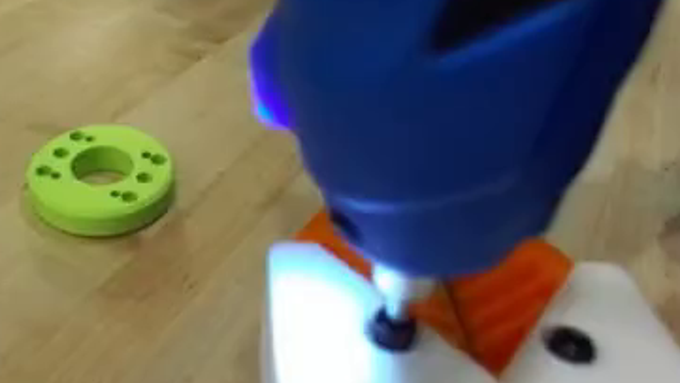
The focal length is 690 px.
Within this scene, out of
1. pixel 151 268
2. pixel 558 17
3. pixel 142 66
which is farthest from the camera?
pixel 142 66

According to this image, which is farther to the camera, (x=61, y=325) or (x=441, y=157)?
(x=61, y=325)

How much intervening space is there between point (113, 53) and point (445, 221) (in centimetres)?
48.5

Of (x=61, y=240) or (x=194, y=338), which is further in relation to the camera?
(x=61, y=240)

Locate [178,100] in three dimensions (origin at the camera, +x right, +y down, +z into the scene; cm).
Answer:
(-12.3, -6.9, 50.7)

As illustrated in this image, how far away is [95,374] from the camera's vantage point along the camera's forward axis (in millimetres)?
318

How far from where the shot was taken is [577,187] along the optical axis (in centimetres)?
50.0

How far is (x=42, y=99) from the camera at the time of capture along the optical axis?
18.95 inches

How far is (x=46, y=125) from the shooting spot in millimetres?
458

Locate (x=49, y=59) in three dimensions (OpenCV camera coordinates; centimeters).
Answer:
(-23.3, -10.6, 52.4)

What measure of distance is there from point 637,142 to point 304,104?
0.50 meters

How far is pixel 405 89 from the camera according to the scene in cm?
10.3

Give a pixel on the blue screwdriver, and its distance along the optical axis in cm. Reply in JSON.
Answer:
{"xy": [469, 31], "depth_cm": 9.8}

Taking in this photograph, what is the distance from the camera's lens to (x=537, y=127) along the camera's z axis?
0.364 feet

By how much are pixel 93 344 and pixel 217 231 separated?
10.5 centimetres

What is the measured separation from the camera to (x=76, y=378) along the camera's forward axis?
1.030ft

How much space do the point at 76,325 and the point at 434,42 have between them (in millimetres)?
294

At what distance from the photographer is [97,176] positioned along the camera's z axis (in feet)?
1.38
